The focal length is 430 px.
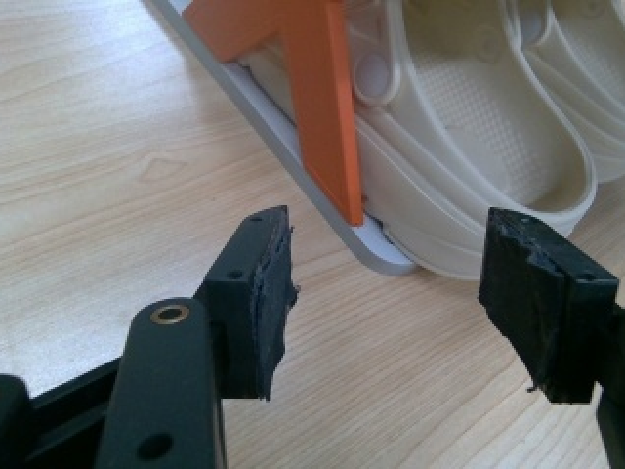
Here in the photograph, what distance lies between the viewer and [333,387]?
16.7 cm

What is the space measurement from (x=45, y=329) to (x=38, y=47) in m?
0.14

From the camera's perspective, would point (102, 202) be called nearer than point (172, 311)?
No

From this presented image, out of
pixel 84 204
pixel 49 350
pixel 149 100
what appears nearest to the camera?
pixel 49 350

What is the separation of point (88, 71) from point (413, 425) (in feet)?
0.71

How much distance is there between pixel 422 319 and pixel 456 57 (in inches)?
5.16

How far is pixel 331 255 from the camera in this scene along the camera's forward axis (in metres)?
0.20

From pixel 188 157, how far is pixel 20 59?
8.7 centimetres

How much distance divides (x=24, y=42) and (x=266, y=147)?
0.396 feet

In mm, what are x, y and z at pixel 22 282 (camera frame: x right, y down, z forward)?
(-103, 17, 159)

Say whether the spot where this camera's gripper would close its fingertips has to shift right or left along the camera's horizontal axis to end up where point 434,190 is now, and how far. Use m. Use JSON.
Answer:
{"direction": "right", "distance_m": 0.028}

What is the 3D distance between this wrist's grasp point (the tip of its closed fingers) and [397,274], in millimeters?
90

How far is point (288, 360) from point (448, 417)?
7.1 cm

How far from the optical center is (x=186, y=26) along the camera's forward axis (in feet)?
0.75

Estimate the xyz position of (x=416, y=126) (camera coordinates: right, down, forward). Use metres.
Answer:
(0.040, -0.041, 0.158)

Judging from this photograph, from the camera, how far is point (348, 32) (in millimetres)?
161

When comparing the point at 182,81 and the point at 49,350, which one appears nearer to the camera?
the point at 49,350

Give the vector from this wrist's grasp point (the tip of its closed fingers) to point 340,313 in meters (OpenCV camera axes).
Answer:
(-0.006, 0.032, 0.072)

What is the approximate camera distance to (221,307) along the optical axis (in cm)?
7.6

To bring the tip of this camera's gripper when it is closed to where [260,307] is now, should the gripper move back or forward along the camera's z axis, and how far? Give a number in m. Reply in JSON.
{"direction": "back", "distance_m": 0.030}

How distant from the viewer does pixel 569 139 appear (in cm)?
17.5

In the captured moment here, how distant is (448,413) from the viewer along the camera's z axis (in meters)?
0.17

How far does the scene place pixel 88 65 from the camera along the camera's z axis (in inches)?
8.29

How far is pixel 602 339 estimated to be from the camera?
7.1 centimetres

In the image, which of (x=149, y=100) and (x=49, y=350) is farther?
(x=149, y=100)

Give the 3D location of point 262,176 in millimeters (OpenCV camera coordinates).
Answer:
(-23, -28, 206)

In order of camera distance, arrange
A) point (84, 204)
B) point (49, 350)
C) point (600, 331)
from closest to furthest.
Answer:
point (600, 331)
point (49, 350)
point (84, 204)
